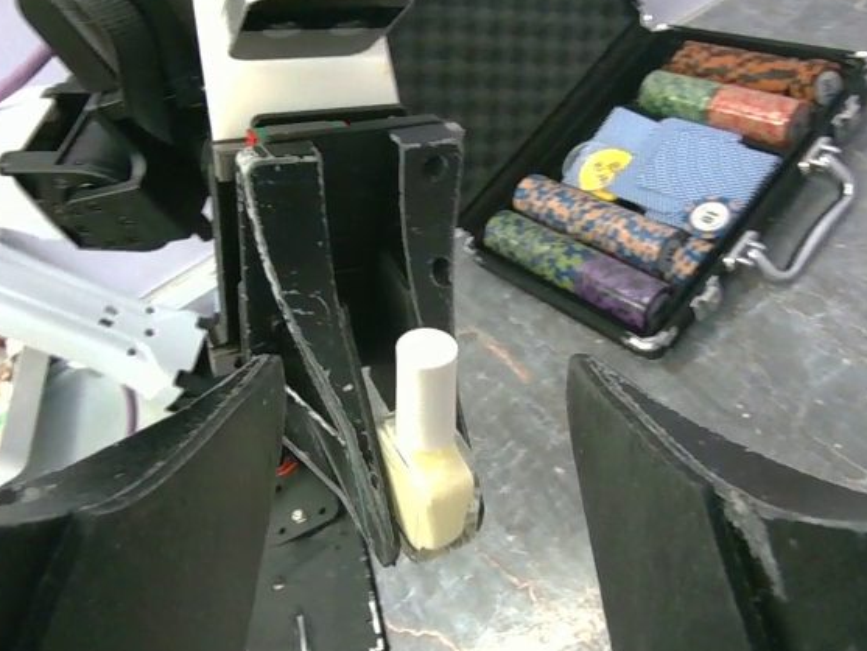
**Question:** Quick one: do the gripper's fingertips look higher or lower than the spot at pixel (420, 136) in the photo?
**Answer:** The gripper's fingertips are lower in the photo.

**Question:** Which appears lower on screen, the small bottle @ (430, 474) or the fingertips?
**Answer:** The small bottle @ (430, 474) is lower in the picture.

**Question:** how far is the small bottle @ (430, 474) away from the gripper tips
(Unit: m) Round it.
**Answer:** It measures 0.04 m.

